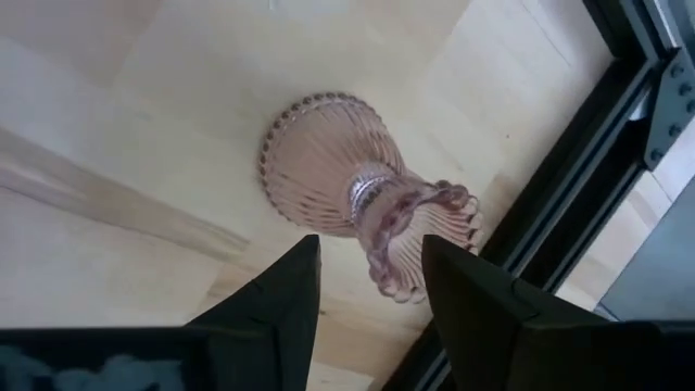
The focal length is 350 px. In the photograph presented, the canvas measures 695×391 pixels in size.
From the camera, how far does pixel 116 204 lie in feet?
0.495

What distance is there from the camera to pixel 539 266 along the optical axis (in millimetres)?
268

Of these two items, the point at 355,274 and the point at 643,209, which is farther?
the point at 643,209

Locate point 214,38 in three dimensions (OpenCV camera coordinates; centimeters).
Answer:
(-5.4, -6.4, 14.5)

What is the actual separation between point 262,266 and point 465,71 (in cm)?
15.4

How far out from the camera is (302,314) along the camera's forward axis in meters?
0.077

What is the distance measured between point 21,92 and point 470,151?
0.702ft

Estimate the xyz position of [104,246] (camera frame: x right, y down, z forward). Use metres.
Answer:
(-0.106, 0.023, 0.154)

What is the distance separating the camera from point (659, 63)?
22.8cm

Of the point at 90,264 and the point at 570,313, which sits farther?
the point at 90,264

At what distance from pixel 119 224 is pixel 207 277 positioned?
0.156 ft

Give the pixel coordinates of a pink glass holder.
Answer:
[353, 206]

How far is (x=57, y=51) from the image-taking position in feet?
0.416

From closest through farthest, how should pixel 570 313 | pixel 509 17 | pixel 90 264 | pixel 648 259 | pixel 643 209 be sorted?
pixel 570 313 < pixel 90 264 < pixel 509 17 < pixel 643 209 < pixel 648 259

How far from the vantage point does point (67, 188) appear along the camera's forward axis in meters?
0.142

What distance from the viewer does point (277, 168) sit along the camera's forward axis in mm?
168

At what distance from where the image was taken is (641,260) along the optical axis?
1.137 ft

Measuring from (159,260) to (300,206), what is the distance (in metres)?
0.070
